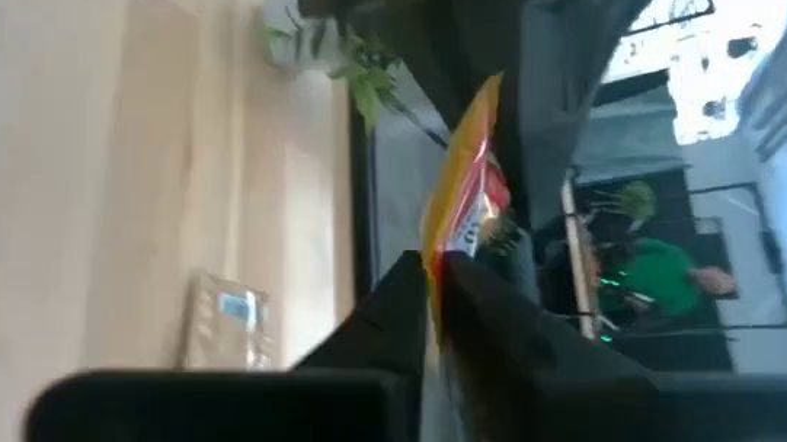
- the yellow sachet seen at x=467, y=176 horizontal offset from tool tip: 0.011 meters right.
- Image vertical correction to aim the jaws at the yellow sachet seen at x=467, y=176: Up.
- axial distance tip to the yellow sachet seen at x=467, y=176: 0.011 meters.
